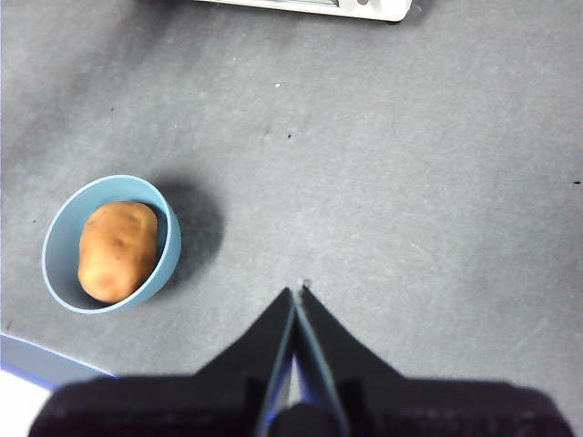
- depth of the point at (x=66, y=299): 33.5 cm
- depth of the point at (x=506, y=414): 5.4 cm
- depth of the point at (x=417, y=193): 35.5 cm
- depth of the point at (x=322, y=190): 37.6 cm
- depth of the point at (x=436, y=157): 36.2 cm
